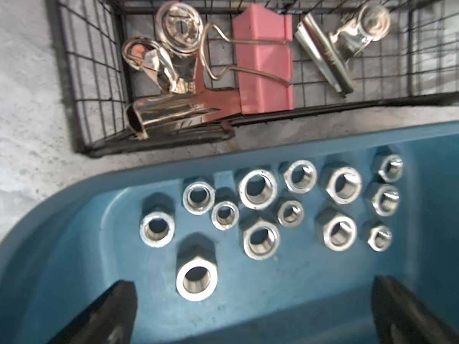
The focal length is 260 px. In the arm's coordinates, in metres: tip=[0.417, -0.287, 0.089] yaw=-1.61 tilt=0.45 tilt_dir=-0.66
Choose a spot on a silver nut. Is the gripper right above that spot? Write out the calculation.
Silver nut: pixel (262, 236)
Where the gripper would land: (225, 217)
Offset right in the picture ≈ 0.024 m
Offset up in the picture ≈ -0.015 m
Picture right, in the arm's axes = (cos(yaw), sin(yaw)) = (cos(-1.61), sin(-1.61)) = (-0.039, -0.999)
Picture up, in the arm's axes = (-sin(yaw), cos(yaw)) = (0.999, -0.039)
Move = offset right · picture right + offset up · picture up = 0.024 · (-0.039, -0.999) + (-0.015) · (0.999, -0.039) = (-0.016, -0.023) m
New position = tip + move = (0.417, -0.287) + (-0.016, -0.023) = (0.401, -0.310) m
Distance to move = √((-0.016)² + (-0.023)²) = 0.028 m
Lined up (within 0.02 m)? 0.028 ≥ 0.02, so no
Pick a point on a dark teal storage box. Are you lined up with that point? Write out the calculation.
Dark teal storage box: pixel (287, 310)
Where the gripper would land: (225, 217)
Offset right in the picture ≈ 0.044 m
Offset up in the picture ≈ -0.070 m
Picture right, in the arm's axes = (cos(yaw), sin(yaw)) = (cos(-1.61), sin(-1.61)) = (-0.039, -0.999)
Picture up, in the arm's axes = (-sin(yaw), cos(yaw)) = (0.999, -0.039)
Move = offset right · picture right + offset up · picture up = 0.044 · (-0.039, -0.999) + (-0.070) · (0.999, -0.039) = (-0.072, -0.041) m
New position = tip + move = (0.417, -0.287) + (-0.072, -0.041) = (0.345, -0.328) m
Distance to move = √((-0.072)² + (-0.041)²) = 0.083 m
Lined up (within 0.02 m)? 0.083 ≥ 0.02, so no
